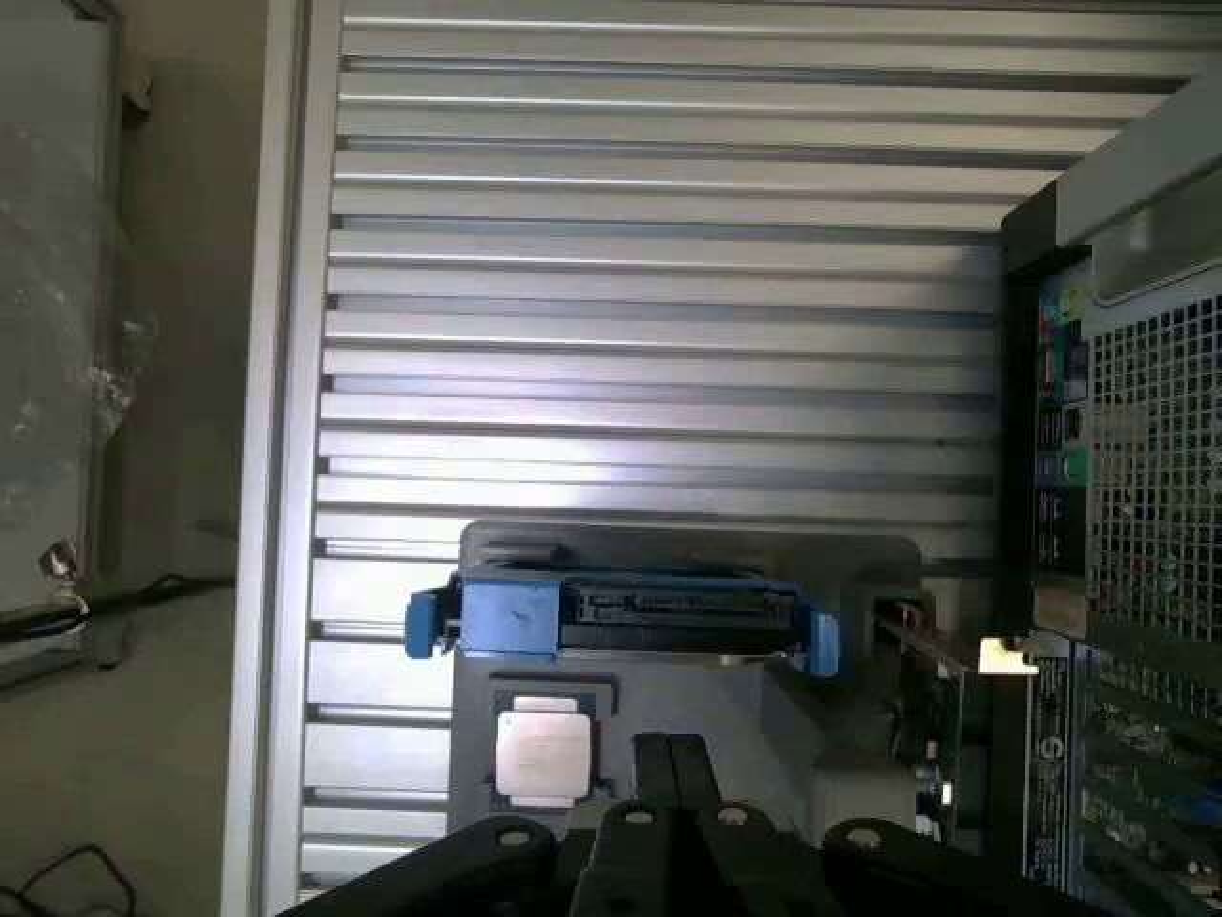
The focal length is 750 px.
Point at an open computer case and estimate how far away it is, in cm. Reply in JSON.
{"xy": [1127, 480], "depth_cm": 27.7}
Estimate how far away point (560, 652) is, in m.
0.199
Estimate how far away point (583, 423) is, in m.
0.359
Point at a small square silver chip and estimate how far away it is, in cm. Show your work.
Location: (541, 746)
Endpoints: (495, 759), (590, 759)
Apparent size = 590 − 495 = 95 px
Real size ≈ 4.2 cm
Distance from the camera = focal length × real size / apparent size = 750 × 4.2 / 95 = 33.2 cm
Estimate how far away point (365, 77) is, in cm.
37.3
